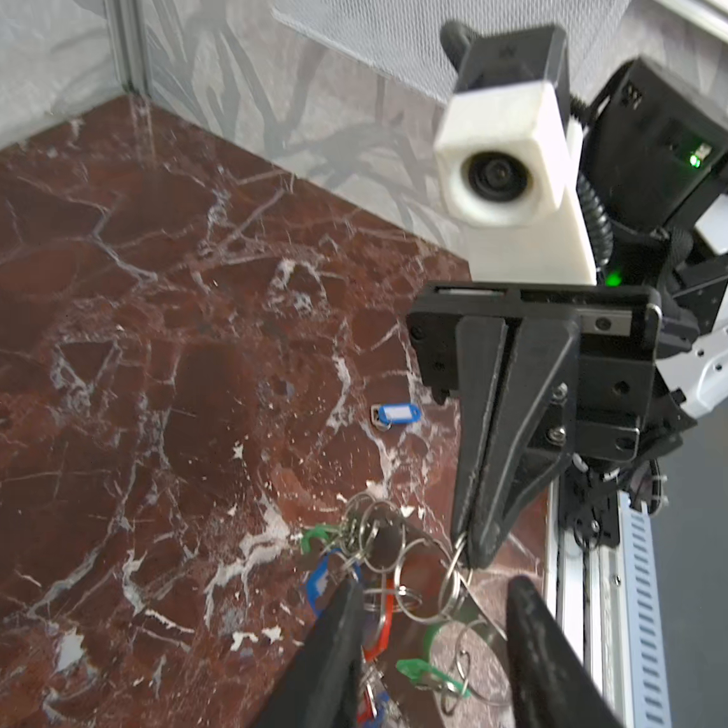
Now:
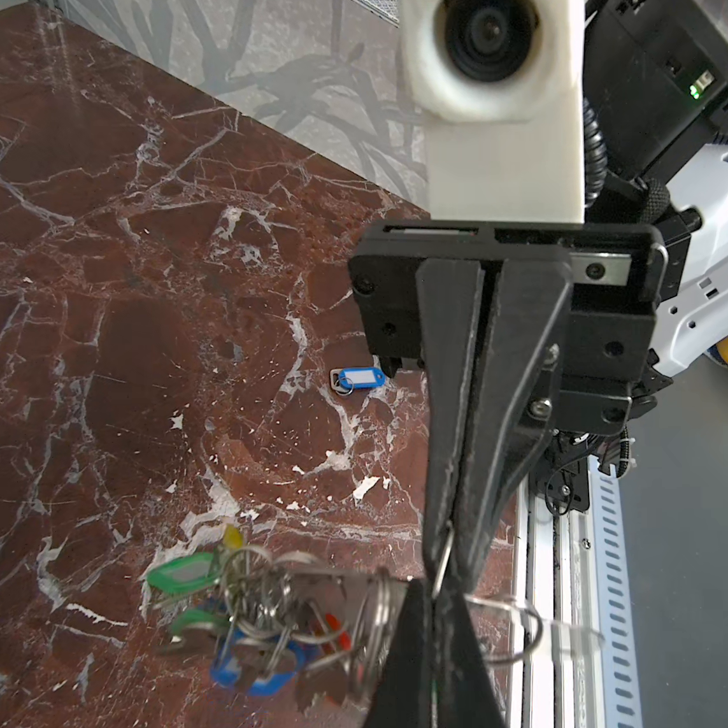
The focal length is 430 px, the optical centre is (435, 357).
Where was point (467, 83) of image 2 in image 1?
[485, 203]
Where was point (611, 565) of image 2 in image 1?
[642, 603]
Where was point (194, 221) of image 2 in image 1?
[255, 273]
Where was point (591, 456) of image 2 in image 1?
[621, 492]
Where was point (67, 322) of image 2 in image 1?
[150, 364]
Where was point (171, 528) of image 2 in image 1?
[231, 547]
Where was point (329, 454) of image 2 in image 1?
[369, 484]
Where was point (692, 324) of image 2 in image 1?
[718, 367]
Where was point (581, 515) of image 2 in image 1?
[612, 552]
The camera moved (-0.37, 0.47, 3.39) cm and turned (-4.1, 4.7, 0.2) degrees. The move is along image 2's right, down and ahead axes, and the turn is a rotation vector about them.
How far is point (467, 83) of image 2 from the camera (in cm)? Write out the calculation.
Same point in image 1: (485, 203)
Lens distortion: small, but non-square pixels can throw off triangulation
Estimated depth ≈ 10.1 cm
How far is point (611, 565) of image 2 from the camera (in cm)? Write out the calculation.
Same point in image 1: (642, 603)
Lens distortion: small, but non-square pixels can throw off triangulation
Estimated depth ≈ 43.5 cm
